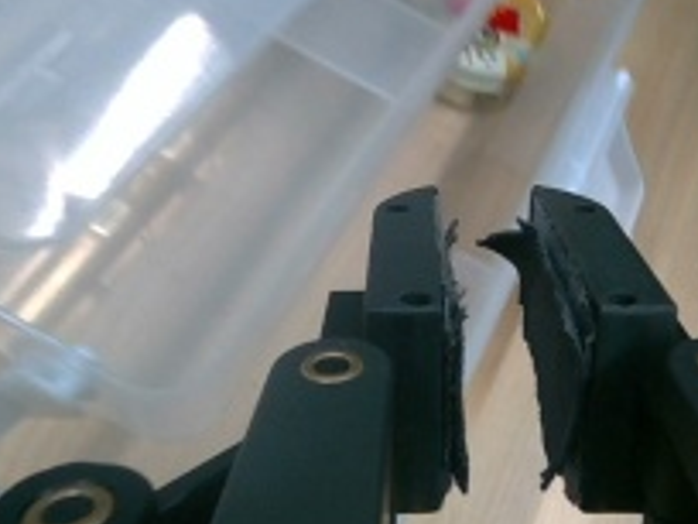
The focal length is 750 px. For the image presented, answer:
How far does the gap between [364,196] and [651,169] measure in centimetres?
14.2

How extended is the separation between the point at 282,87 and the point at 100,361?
0.141 meters

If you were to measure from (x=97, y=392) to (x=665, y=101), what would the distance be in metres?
0.294

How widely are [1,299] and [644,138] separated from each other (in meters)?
0.285

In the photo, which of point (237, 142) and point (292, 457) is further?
point (237, 142)

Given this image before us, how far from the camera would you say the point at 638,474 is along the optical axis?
0.081m

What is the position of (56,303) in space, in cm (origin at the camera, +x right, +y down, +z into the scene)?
(-10.1, 1.4, 27.3)

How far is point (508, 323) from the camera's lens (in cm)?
29.1

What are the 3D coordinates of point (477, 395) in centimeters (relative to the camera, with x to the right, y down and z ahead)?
(4.9, 5.0, 27.5)

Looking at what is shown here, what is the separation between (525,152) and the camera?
0.333 m

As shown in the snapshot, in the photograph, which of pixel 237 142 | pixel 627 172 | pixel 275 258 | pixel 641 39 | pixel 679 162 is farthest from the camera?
pixel 641 39

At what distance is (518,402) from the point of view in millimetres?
276

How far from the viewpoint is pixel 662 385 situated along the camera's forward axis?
73mm

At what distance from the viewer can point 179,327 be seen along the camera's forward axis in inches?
10.77

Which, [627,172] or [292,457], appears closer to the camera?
[292,457]

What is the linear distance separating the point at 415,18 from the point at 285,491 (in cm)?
33.6

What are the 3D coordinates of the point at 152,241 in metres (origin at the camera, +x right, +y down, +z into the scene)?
(-0.073, -0.008, 0.288)

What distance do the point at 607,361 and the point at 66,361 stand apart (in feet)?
0.730

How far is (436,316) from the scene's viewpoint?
0.080m

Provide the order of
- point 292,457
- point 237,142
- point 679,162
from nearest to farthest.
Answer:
point 292,457
point 237,142
point 679,162

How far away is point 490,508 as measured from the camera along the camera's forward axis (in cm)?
25.6

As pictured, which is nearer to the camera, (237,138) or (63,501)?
(63,501)

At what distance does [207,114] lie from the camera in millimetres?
319
